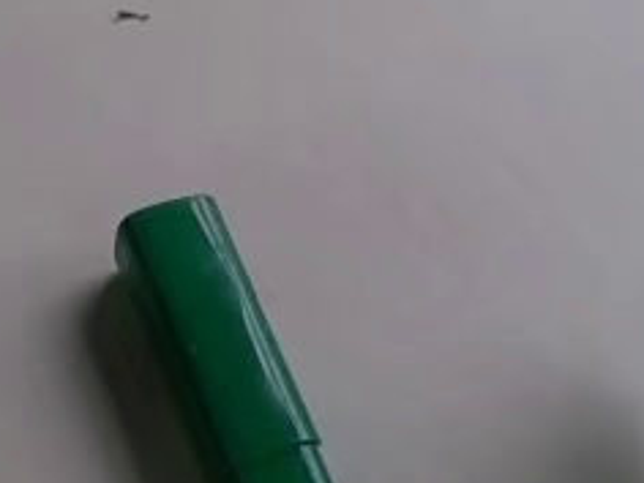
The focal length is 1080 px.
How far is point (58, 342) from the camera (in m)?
0.114
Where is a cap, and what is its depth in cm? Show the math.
Location: (230, 375)
Edges: (173, 394), (279, 349)
Span in pixels = sqrt((279 - 173)^2 + (394 - 349)^2) = 115 px
Physical span ≈ 1.1 cm
Distance from the camera = focal length * physical span / span in pixels = 1080 * 1.1 / 115 = 10.3 cm
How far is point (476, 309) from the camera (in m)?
0.119
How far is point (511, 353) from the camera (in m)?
0.116
